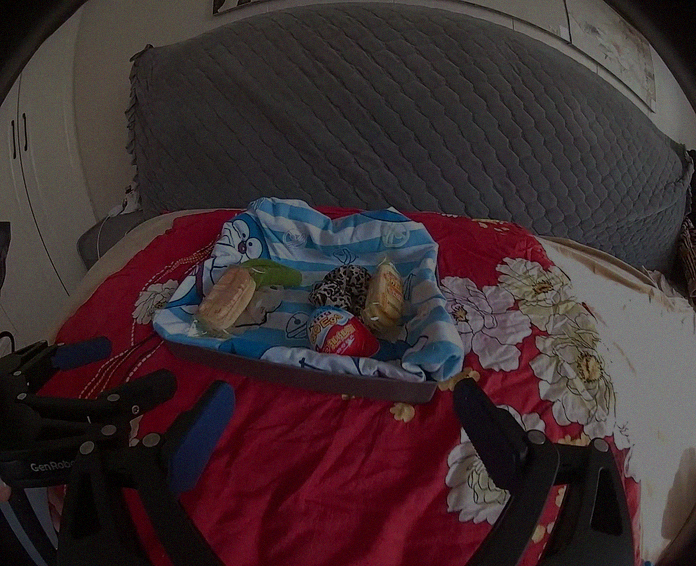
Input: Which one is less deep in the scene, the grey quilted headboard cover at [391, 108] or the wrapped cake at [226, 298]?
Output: wrapped cake
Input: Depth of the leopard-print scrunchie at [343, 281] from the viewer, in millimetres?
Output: 316
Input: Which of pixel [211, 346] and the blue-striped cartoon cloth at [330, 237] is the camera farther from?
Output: blue-striped cartoon cloth at [330, 237]
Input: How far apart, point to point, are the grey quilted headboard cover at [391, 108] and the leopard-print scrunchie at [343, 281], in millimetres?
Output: 432
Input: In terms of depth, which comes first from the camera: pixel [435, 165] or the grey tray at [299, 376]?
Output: grey tray at [299, 376]
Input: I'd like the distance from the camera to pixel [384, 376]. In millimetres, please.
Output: 209
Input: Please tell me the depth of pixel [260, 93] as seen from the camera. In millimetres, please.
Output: 455
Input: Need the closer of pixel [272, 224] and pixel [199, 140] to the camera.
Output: pixel [272, 224]
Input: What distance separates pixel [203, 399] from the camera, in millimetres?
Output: 88
